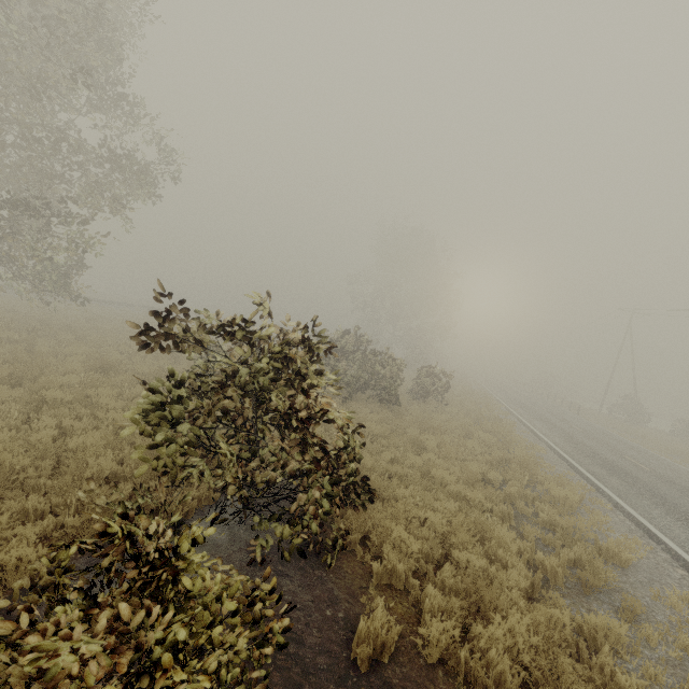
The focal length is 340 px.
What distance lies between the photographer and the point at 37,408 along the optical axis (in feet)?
26.9

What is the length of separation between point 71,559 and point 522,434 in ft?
61.7

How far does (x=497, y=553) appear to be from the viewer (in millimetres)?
6180

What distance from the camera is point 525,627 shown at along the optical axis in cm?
439

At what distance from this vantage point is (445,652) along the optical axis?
4.11 metres

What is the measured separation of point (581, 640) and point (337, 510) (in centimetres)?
361

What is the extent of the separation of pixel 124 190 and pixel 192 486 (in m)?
14.2

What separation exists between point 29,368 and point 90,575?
899cm

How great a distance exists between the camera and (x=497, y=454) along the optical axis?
1191 centimetres

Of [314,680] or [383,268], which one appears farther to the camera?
[383,268]

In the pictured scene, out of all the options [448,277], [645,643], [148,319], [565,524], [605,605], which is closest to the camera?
[645,643]

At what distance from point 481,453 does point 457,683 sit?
9.53m

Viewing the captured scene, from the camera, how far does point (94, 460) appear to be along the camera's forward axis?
6035 millimetres

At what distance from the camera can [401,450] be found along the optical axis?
11.2 metres

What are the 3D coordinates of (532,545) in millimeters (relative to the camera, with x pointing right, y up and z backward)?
(3634, -3884, -6664)

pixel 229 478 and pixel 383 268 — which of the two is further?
pixel 383 268

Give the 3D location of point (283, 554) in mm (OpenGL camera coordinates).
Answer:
(-741, -2563, -4195)

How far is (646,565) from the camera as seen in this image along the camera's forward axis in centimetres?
721

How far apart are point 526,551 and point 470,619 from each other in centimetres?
258

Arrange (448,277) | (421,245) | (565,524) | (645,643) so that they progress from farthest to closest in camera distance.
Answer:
(448,277)
(421,245)
(565,524)
(645,643)

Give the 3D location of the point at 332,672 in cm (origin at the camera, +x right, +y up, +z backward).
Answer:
(-14, -361, -379)

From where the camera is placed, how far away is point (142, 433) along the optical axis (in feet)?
12.6
